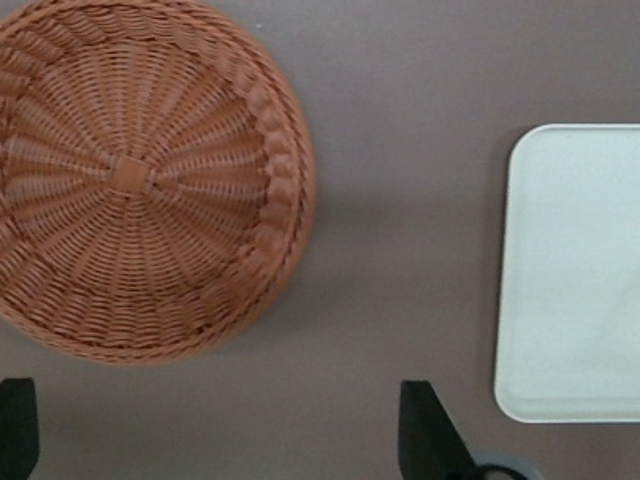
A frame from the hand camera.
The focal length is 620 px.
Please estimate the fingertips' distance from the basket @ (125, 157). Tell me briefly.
About 36.0 cm from the basket @ (125, 157).
